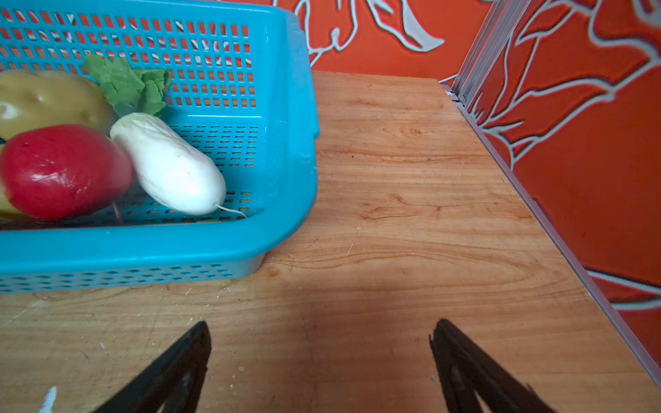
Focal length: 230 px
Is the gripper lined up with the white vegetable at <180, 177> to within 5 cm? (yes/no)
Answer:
No
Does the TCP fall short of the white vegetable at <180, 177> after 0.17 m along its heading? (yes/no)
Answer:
No
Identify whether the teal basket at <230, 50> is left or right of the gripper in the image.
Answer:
left
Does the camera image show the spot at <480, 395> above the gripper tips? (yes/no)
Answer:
No
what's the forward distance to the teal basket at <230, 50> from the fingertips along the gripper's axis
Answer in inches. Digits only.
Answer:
9.0
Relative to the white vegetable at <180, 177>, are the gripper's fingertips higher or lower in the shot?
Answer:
Lower
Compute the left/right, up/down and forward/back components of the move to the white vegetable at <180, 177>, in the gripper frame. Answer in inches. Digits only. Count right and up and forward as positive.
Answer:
(-3.9, 1.0, 3.7)
